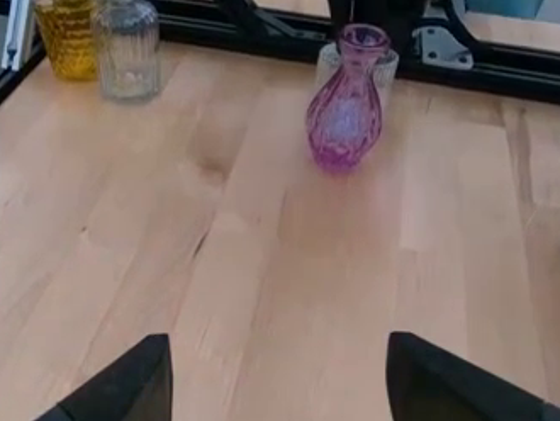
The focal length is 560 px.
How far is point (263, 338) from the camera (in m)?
0.355
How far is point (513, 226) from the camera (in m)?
0.433
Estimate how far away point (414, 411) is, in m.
0.093
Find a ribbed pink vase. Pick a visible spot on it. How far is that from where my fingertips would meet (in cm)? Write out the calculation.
Where the fingertips would meet: at (274, 367), depth ~ 10.9 cm
Ribbed pink vase: at (345, 107), depth ~ 43.8 cm
Forward = object depth - fingertip depth = 43.8 - 10.9 = 32.9 cm
Right of the fingertips ~ 8.8 cm
Down from the fingertips ~ -14.9 cm
Total distance = sqrt(forward**2 + right**2 + down**2) = sqrt(32.9**2 + 8.8**2 + (-14.9)**2) = 37.2 cm
